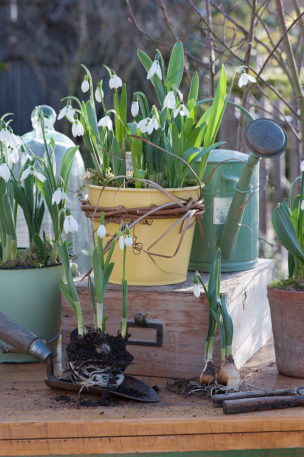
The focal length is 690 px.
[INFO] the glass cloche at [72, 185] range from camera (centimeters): 121
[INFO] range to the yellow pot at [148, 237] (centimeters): 98
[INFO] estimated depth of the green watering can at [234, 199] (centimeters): 102
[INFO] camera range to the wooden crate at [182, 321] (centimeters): 98
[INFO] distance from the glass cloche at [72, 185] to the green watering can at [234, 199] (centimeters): 32
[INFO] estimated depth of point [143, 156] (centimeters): 100
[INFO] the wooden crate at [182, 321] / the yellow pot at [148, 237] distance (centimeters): 13
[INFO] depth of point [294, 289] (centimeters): 96
